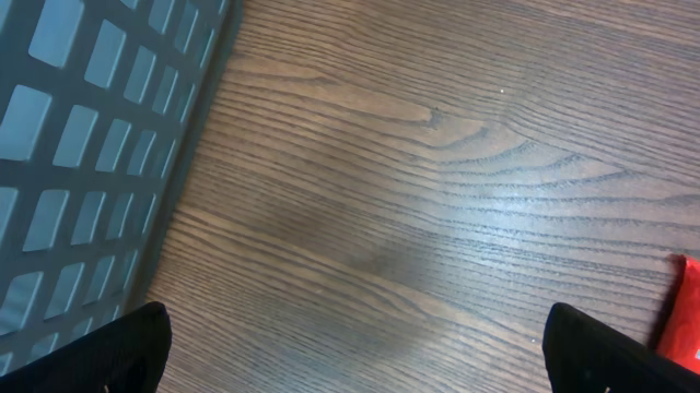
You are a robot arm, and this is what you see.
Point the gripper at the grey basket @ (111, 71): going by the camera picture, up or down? Up
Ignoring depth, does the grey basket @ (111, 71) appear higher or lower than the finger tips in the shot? Higher
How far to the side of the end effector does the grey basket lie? Left by 0.100 metres
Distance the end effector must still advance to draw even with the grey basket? 0.084 metres
